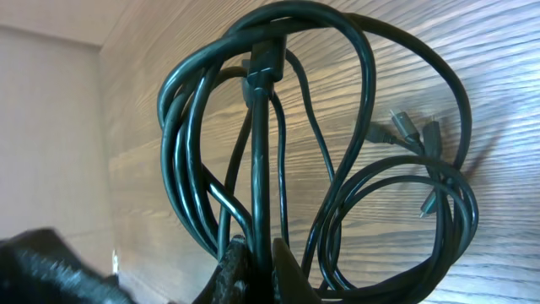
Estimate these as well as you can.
The point at [456, 232] to the point at [113, 142], how far in m?
0.923
Find a blocky black connector. Give the pixel, then the depth in m.
[263, 59], 0.088 metres
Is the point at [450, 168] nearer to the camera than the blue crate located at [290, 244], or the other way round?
Not in the image
